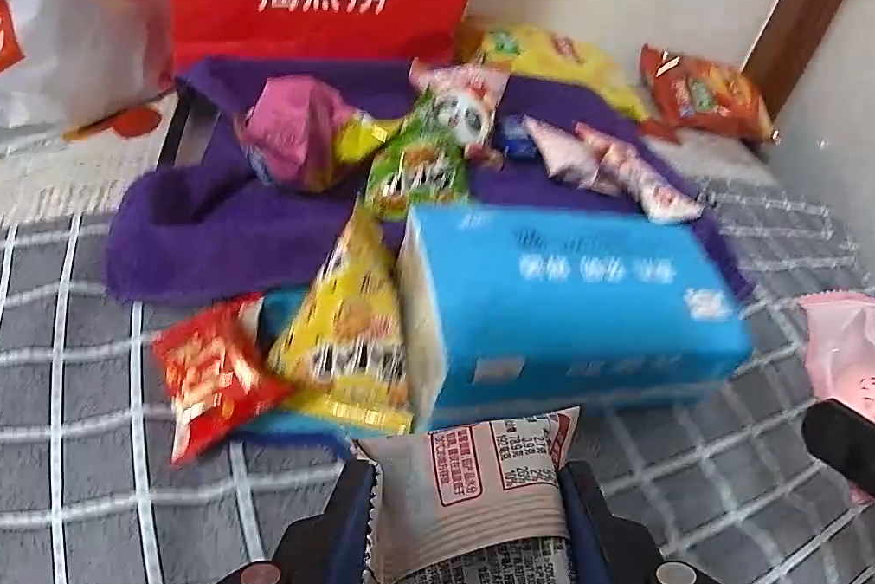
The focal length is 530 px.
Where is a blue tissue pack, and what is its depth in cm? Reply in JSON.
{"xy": [530, 310], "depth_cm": 20.1}
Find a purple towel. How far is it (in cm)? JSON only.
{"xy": [194, 236], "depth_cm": 21.3}
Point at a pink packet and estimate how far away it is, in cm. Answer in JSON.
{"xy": [862, 353], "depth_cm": 13.8}
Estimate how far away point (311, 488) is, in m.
0.20
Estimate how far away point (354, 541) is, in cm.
9.1
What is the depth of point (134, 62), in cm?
30.7
